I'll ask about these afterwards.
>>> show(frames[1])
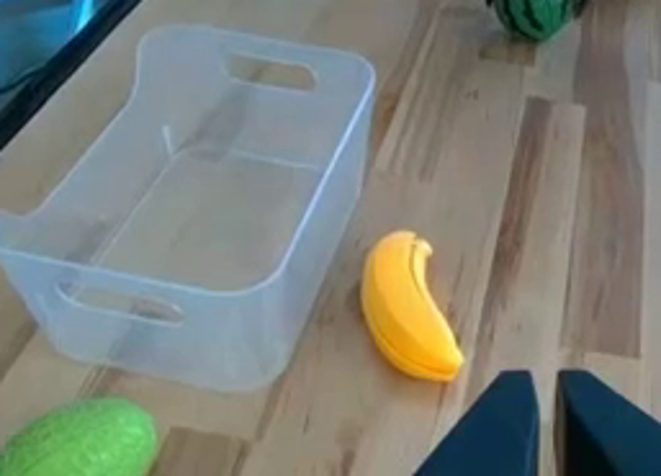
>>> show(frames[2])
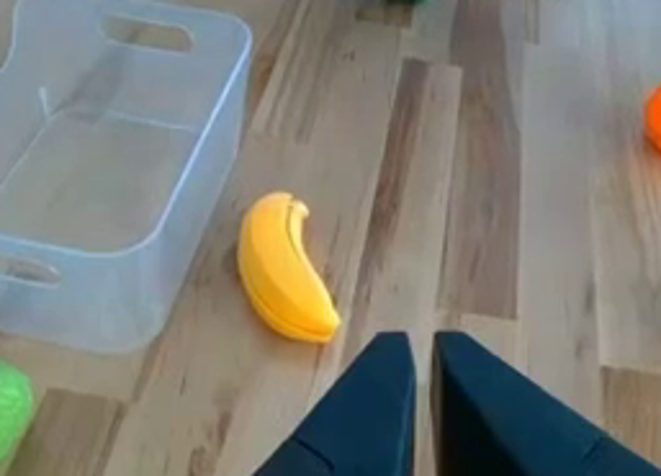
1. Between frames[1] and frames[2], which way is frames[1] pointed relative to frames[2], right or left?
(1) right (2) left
2
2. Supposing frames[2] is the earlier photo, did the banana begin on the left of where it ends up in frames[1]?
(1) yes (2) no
1
